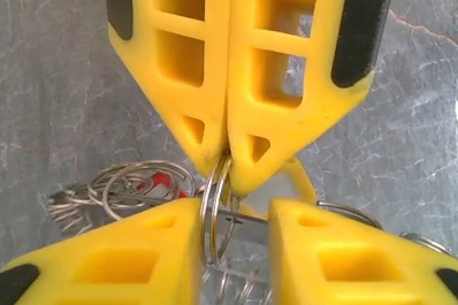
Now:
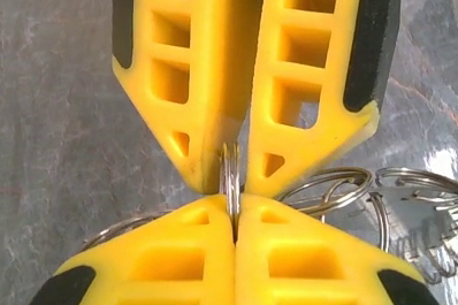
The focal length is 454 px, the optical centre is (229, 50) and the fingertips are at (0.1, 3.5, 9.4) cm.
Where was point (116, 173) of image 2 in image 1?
[141, 130]
